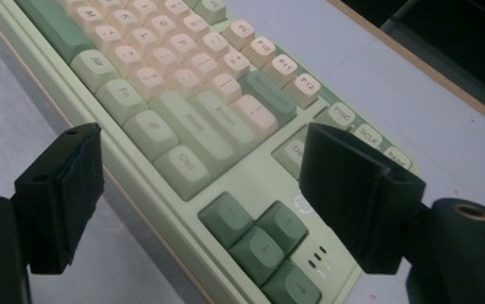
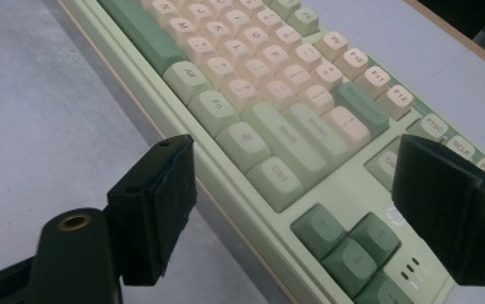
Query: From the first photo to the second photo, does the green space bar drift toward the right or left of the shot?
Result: right
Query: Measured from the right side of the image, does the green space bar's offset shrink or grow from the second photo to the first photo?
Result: grow
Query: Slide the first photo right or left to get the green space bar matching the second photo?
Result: right
